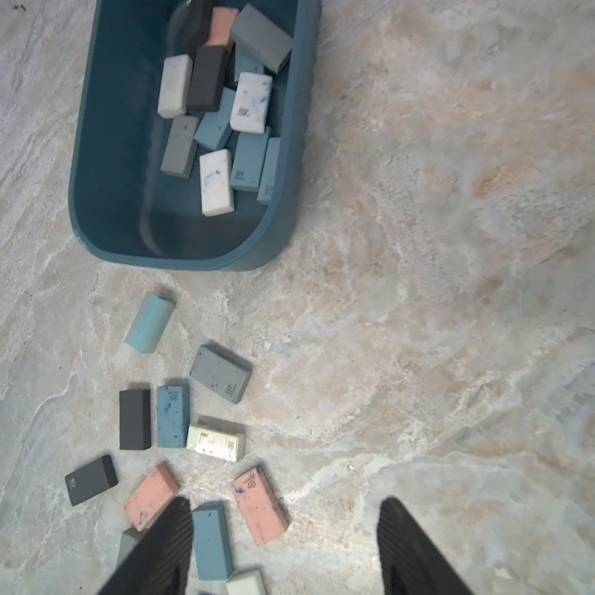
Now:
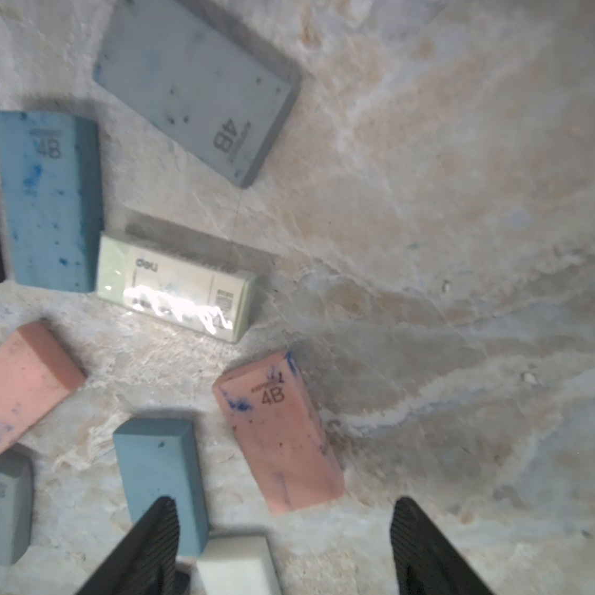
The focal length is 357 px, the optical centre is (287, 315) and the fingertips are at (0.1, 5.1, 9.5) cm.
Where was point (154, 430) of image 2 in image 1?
[206, 508]
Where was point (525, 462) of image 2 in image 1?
[362, 509]
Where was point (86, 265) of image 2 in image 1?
[183, 437]
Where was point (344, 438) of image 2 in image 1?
[287, 506]
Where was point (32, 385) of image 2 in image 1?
[159, 491]
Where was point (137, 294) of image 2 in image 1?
[200, 446]
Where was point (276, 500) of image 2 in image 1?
[258, 538]
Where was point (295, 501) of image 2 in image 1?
[266, 538]
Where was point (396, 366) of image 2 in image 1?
[301, 468]
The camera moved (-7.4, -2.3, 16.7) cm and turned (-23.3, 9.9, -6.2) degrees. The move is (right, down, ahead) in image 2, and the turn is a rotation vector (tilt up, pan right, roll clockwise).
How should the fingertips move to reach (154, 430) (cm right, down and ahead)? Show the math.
Same point in image 1: (206, 508)
Lens distortion: small, but non-square pixels can throw off triangulation
Estimated depth: about 11.5 cm
Right of the camera: about -4.3 cm
Down from the camera: about 3.5 cm
From the fingertips = (right, down, depth) - fingertips = (-4.3, 3.5, 11.5) - (0.1, 5.1, 9.5) = (-4.4, -1.6, 2.0) cm
Between the fingers? no
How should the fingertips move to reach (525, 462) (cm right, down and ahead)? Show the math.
Same point in image 1: (362, 509)
Lens distortion: small
Without the rotation = (362, 509) rotated by (23.3, -9.9, 6.2) degrees = (282, 349)
Shift in x = 282 - 525 = -243 px
Pixels from centre = 282 - 287 = -5 px
Depth = (focal length * move right - pixels from centre * move ahead) / shift = (357 * (-7.4) - (-5) * 16.7) / (-243) = (-2641.8 - (-83.5)) / (-243) = -2558.3 / (-243) = 10.5 cm
Right of the camera: about 7.1 cm
Down from the camera: about 4.1 cm
From the fingertips = (right, down, depth) - fingertips = (7.1, 4.1, 10.5) - (0.1, 5.1, 9.5) = (7.0, -1.0, 1.0) cm
Between the fingers? no
